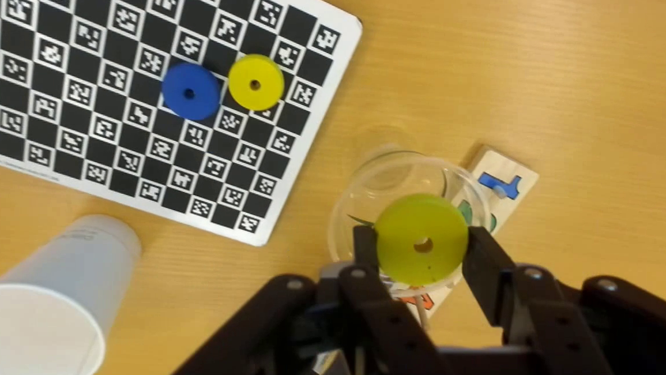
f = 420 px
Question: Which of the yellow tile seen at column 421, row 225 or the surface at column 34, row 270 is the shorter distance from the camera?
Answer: The yellow tile seen at column 421, row 225.

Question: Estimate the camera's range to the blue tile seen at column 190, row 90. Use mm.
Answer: 294mm.

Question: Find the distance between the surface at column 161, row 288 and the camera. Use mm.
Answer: 386mm.

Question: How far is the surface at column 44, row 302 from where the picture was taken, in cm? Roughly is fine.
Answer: 26cm.

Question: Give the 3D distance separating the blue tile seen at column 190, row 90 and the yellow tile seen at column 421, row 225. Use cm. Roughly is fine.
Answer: 20cm.

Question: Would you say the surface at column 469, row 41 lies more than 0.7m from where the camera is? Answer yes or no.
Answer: No.

